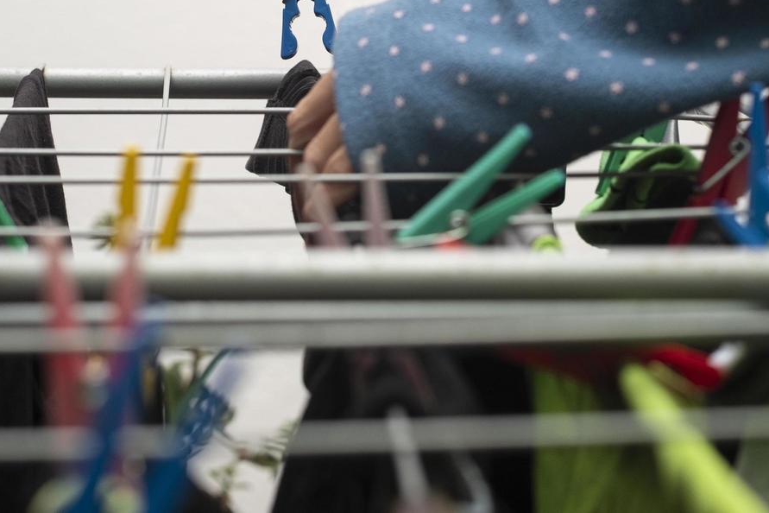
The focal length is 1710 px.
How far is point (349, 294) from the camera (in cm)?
48.1
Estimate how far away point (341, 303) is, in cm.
48.8
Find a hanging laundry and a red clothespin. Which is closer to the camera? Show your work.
Hanging laundry: at (28, 164), depth ≈ 72.7 cm
Red clothespin: at (62, 329), depth ≈ 45.2 cm
Depths: 45.2 < 72.7
Closer to the camera: red clothespin
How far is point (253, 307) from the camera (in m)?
0.484
